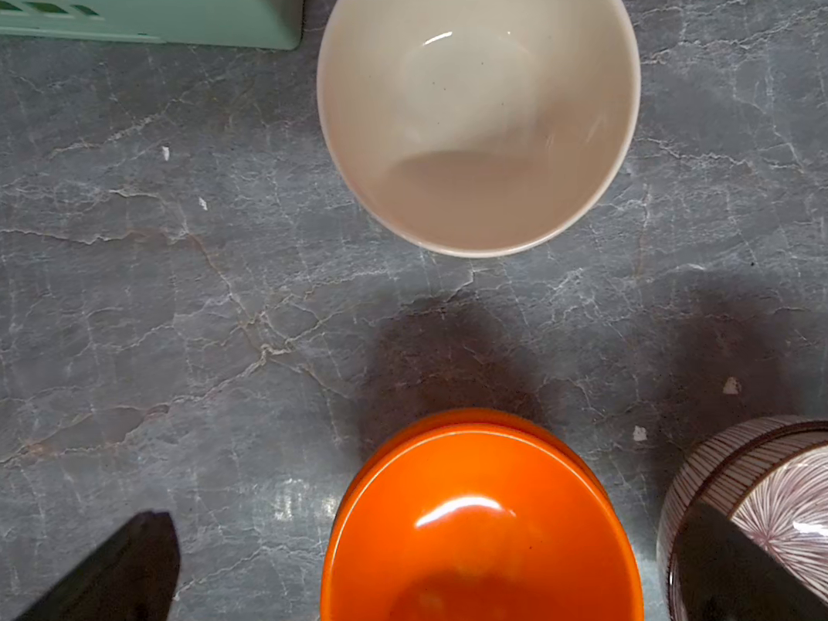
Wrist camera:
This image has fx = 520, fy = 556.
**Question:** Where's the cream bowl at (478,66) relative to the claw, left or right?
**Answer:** Right.

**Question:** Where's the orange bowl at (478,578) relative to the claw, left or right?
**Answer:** Right.

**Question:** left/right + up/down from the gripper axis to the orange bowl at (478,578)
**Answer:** Right by 23 mm / down by 136 mm.

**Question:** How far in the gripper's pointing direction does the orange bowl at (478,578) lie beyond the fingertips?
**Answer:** ~76 mm.

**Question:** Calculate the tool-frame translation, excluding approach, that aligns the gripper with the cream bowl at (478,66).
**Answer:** Right by 25 mm / up by 46 mm.

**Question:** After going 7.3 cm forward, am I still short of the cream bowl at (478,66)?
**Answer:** Yes.

